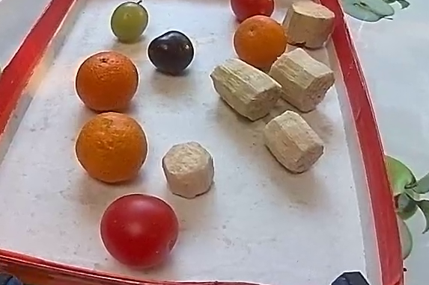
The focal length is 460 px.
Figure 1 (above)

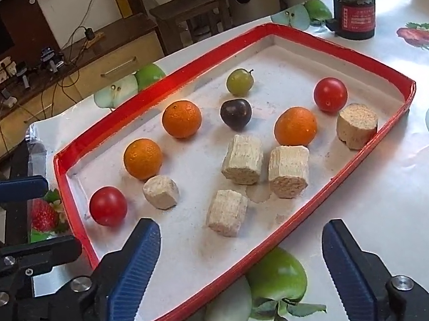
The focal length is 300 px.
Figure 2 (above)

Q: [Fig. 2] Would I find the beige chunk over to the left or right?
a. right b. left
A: a
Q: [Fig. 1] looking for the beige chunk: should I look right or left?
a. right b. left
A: a
